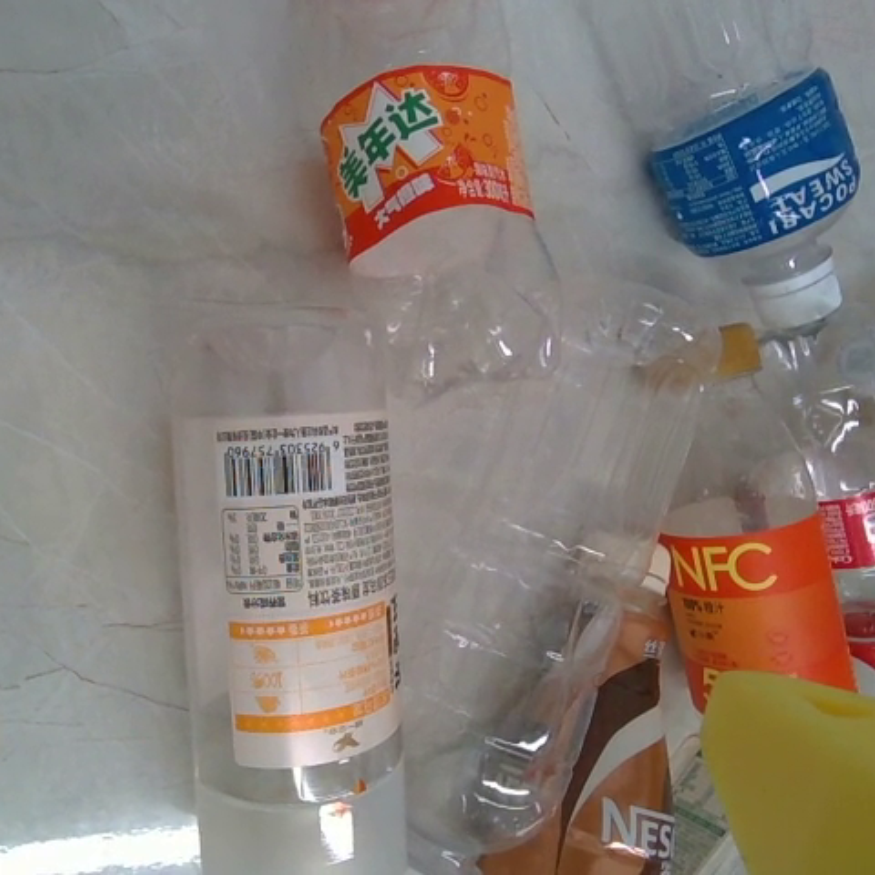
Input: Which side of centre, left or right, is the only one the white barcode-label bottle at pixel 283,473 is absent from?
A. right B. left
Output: A
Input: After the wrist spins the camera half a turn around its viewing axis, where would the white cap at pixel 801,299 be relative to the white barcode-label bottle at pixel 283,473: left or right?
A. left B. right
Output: A
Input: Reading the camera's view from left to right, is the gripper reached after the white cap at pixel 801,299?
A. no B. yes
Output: A
